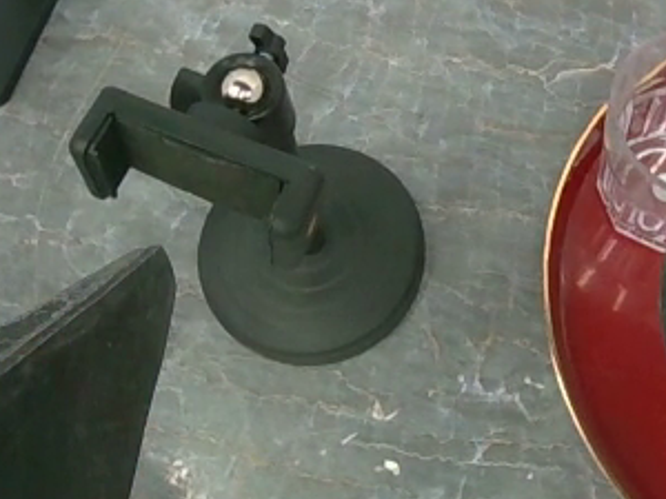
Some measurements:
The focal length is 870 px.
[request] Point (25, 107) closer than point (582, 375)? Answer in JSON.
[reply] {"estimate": false}
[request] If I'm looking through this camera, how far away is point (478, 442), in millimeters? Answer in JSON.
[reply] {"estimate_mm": 407}
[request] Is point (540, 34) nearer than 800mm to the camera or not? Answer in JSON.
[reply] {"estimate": true}
